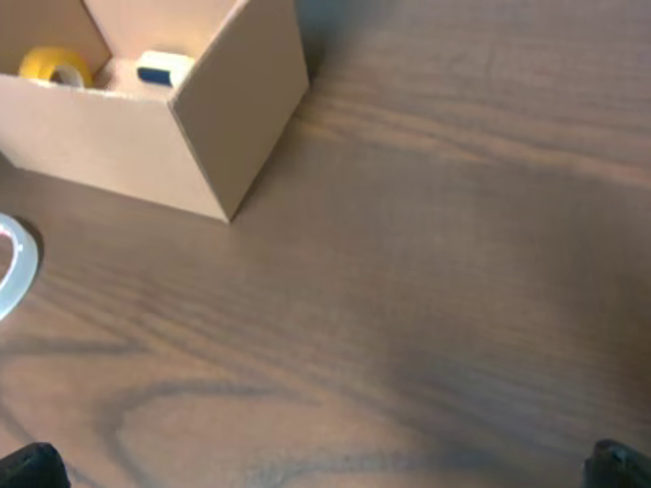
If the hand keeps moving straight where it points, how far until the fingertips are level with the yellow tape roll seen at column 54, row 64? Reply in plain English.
It's 34.2 centimeters.
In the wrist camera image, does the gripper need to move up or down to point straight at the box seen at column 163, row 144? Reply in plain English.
Looks like up.
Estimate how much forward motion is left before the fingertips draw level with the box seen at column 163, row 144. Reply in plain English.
About 22.5 centimeters along the axis.
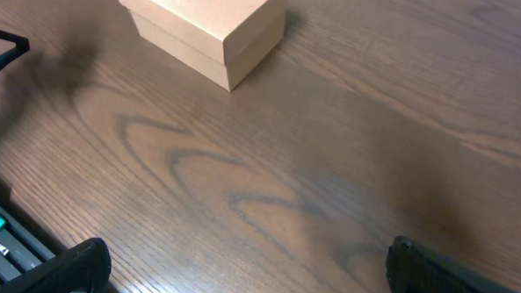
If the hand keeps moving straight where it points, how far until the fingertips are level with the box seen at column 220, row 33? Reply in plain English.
It's 27.8 centimeters.
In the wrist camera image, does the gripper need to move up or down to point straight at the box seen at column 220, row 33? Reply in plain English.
Looks like up.
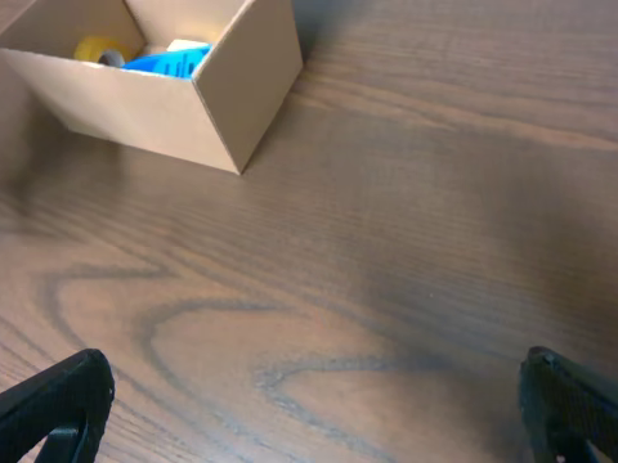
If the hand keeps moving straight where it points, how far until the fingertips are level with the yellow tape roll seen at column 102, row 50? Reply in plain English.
It's 34.3 centimeters.
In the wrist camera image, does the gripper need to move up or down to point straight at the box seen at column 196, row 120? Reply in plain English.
Looks like up.
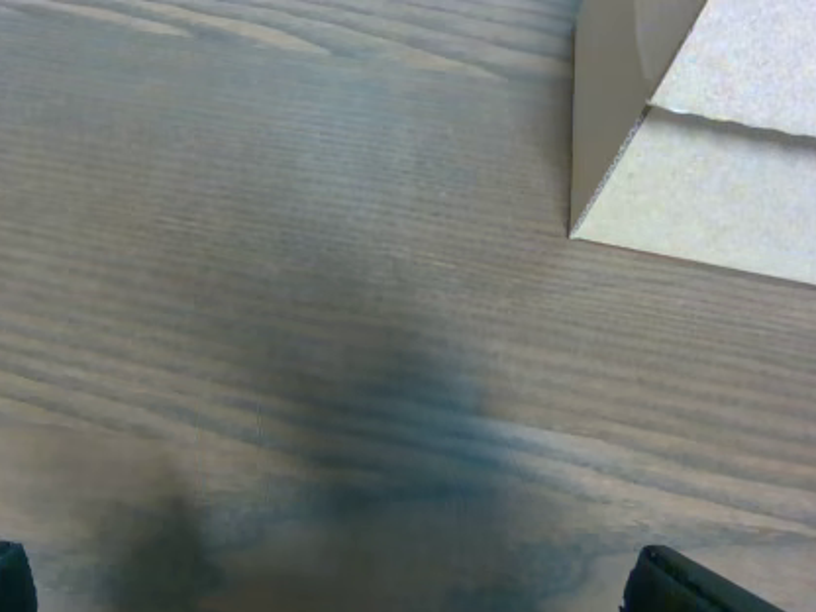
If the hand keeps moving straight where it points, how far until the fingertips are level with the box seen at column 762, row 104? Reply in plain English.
It's 11.0 centimeters.
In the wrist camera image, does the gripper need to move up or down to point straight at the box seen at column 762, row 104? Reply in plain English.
Looks like up.
